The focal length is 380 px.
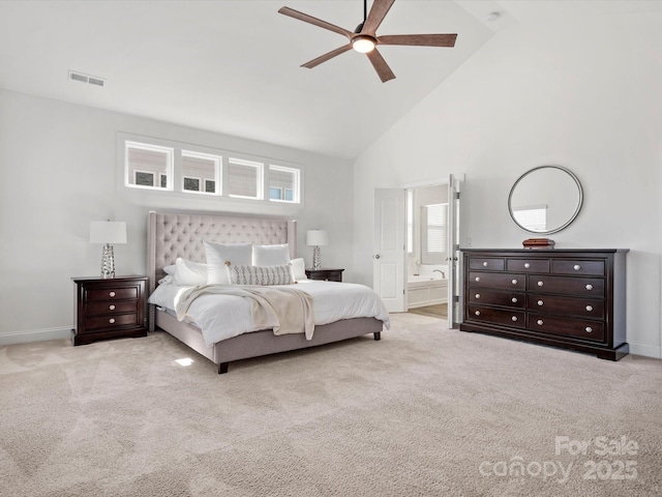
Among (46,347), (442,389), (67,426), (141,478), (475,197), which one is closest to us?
(141,478)

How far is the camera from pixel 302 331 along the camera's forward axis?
3684 millimetres

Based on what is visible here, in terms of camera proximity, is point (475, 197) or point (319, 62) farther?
point (475, 197)

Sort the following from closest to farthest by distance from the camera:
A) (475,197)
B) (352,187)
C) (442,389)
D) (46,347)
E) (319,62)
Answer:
(442,389)
(319,62)
(46,347)
(475,197)
(352,187)

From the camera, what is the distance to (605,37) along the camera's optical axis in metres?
4.18

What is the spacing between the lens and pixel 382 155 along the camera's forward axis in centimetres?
677

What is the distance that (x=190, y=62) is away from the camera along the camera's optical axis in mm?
4277

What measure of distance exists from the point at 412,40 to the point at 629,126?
269 centimetres

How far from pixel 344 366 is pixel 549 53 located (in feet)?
14.4

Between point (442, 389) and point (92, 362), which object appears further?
point (92, 362)

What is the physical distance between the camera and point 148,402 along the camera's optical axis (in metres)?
2.66

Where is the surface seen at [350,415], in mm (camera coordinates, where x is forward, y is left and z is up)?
(2455, -122, -1068)

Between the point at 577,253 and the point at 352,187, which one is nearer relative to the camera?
the point at 577,253

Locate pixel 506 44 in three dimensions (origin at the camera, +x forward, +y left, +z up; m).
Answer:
(5.02, -2.29, 2.67)

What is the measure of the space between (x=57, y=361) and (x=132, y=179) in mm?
2535

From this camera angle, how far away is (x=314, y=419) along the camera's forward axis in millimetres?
2393

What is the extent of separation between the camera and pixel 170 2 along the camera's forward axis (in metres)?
3.56

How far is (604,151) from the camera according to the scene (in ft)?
13.7

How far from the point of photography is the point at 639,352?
155 inches

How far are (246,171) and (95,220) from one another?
2301 mm

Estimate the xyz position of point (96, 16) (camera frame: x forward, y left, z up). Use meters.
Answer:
(3.52, 2.15, 2.13)

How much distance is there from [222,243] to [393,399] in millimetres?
3440

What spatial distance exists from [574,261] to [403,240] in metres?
2.87
